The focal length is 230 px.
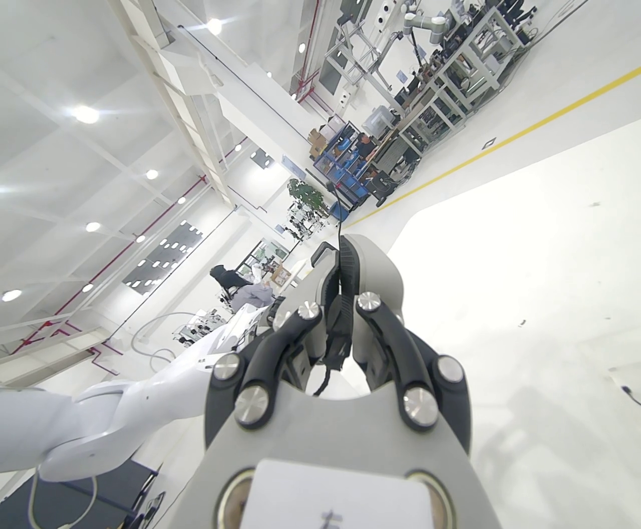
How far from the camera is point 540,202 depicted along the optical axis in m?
0.40

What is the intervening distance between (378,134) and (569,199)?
4.39m

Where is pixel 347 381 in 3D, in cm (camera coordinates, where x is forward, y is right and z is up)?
(49.9, 1.7, -30.0)

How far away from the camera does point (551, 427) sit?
21.2 centimetres

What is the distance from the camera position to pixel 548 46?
2.71 meters

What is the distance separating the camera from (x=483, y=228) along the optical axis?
0.48 meters

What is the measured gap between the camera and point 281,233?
6.54m

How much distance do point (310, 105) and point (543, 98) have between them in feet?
18.43

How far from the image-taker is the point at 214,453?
5.2 centimetres

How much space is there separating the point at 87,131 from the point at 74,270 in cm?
335.9

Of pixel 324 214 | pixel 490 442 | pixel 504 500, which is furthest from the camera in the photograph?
pixel 324 214

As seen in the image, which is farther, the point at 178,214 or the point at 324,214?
the point at 178,214

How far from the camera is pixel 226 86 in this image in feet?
13.10

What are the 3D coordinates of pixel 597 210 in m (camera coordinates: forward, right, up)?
(0.314, 0.362, 0.052)

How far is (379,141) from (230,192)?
15.244ft

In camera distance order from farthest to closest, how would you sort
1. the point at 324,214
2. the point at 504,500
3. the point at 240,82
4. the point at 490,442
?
the point at 324,214 → the point at 240,82 → the point at 490,442 → the point at 504,500

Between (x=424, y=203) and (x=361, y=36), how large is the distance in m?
3.31

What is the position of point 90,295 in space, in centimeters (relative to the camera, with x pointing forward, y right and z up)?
(550.5, -614.8, -119.0)

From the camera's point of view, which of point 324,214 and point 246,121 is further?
point 324,214

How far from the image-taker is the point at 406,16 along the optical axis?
308.9cm

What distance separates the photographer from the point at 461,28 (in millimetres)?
3141

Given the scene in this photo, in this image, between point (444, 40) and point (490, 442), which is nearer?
point (490, 442)

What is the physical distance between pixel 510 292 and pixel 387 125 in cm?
448.3
